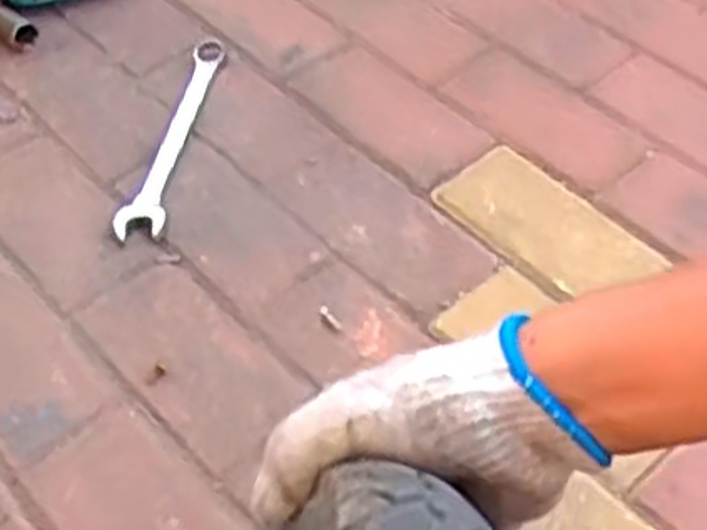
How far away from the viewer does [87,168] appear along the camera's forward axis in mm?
948

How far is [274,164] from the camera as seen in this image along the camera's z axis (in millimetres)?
939

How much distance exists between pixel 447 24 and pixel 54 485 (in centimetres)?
58.9

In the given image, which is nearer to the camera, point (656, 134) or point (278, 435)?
point (278, 435)

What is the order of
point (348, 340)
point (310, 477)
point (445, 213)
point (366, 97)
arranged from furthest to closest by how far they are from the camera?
point (366, 97) > point (445, 213) > point (348, 340) > point (310, 477)

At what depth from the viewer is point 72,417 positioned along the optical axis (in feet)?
2.542

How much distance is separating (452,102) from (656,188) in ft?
0.701

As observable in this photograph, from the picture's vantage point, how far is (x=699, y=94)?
96.5 centimetres

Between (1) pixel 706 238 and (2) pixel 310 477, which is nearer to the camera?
(2) pixel 310 477

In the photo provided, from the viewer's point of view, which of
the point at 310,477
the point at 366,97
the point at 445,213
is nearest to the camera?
the point at 310,477

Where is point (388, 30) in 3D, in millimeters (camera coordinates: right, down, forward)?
(36, -238, 1050)

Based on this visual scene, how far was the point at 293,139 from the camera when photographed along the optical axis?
95.7 centimetres

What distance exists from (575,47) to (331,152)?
0.274 meters

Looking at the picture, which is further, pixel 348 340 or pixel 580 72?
pixel 580 72

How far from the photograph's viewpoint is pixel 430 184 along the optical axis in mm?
907

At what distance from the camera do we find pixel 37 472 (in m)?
0.750

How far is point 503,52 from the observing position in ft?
3.348

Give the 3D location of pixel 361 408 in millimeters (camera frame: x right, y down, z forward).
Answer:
(4, 55, 407)

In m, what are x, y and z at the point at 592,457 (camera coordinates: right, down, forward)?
(0.094, 0.075, 0.407)

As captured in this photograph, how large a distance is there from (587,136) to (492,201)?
115 millimetres

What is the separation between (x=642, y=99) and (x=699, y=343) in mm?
619

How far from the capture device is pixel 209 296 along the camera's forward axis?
2.782ft

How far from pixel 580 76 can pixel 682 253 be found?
229mm
